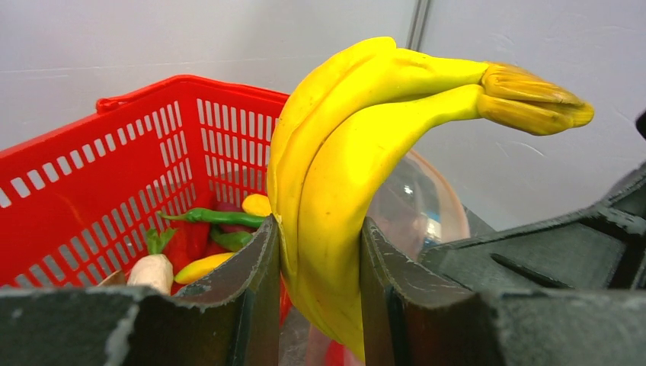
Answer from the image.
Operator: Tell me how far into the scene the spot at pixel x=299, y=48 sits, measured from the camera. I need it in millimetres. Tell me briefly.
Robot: Maybe 681 millimetres.
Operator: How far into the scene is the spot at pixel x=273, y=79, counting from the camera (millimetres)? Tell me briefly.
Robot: 694 millimetres or so.
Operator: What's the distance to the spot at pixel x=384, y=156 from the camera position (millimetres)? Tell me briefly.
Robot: 110 millimetres.
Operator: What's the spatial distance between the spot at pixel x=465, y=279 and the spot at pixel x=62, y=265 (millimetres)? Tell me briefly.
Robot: Best guess: 458 millimetres.
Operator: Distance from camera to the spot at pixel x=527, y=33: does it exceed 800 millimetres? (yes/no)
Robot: no
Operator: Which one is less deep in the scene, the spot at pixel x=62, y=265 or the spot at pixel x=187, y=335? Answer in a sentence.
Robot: It looks like the spot at pixel x=187, y=335 is nearer.
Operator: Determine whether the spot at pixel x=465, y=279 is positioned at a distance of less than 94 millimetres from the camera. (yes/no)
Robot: no
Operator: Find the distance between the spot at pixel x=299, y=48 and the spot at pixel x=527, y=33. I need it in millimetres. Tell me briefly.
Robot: Roughly 422 millimetres.
